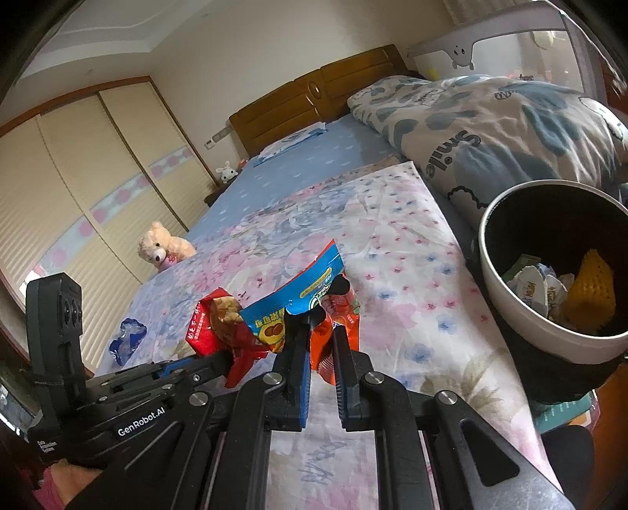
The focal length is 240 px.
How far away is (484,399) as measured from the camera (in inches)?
3.81

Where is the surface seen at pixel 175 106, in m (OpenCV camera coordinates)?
(-1.624, -1.831, 1.901)

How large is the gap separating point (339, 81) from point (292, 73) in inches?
18.17

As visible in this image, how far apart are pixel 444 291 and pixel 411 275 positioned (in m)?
0.036

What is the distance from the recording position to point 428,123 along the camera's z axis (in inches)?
18.35

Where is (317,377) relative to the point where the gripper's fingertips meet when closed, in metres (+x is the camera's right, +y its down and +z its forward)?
(-0.003, 0.045, 0.039)

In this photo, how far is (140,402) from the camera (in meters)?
0.086

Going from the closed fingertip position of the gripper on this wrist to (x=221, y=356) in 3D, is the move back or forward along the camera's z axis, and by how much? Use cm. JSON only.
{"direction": "forward", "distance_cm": 3.4}

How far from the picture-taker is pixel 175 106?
6.222ft

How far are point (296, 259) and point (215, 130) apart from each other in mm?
2585

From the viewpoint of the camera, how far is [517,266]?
217 mm

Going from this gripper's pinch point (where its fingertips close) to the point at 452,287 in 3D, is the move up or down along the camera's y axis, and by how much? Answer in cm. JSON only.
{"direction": "up", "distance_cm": 2.2}

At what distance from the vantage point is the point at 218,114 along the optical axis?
2004 millimetres

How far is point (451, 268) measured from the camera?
0.596ft

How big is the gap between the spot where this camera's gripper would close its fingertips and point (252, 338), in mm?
60

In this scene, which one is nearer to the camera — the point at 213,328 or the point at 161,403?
the point at 161,403

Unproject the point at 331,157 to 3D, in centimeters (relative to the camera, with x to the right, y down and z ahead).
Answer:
(5.1, -48.9, 98.0)

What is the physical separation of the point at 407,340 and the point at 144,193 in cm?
222.9

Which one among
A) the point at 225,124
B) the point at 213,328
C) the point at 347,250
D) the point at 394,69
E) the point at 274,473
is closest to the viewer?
the point at 274,473

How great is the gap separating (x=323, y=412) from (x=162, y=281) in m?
0.615

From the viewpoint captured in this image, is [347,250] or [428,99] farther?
[428,99]

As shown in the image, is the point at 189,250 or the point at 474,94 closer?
the point at 474,94

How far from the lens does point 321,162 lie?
3.184ft

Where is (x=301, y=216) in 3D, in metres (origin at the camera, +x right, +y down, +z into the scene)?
(-0.031, -0.091, 0.410)

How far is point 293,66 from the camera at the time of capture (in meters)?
1.678

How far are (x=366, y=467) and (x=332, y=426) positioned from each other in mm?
37

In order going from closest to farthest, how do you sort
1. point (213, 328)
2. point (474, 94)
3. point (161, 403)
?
point (161, 403) → point (213, 328) → point (474, 94)
